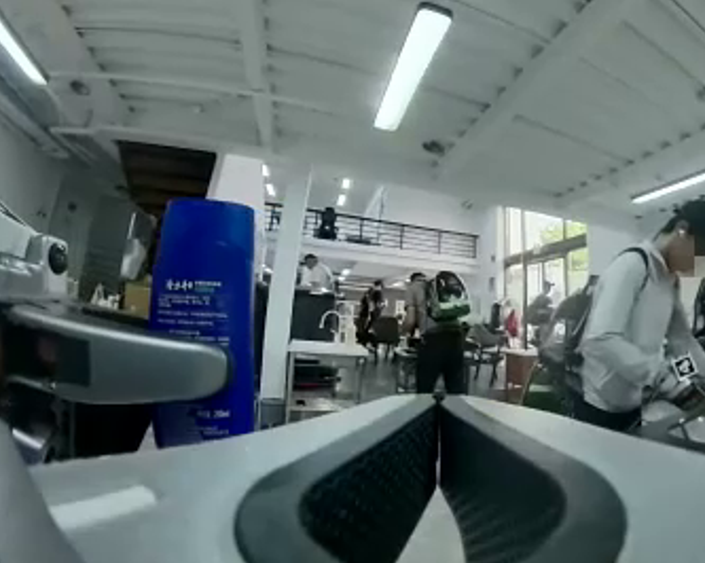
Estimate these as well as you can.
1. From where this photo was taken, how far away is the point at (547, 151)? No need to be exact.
About 2.7 m
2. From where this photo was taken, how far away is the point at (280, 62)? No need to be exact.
About 2.2 m
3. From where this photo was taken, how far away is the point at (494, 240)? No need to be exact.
About 4.4 m
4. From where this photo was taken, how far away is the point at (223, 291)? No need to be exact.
About 0.2 m
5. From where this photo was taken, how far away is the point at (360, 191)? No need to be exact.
About 4.6 m
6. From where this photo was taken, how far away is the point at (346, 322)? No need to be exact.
About 3.4 m
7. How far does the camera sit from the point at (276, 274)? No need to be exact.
About 3.1 m
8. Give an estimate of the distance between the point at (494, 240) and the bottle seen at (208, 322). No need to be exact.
About 4.8 m
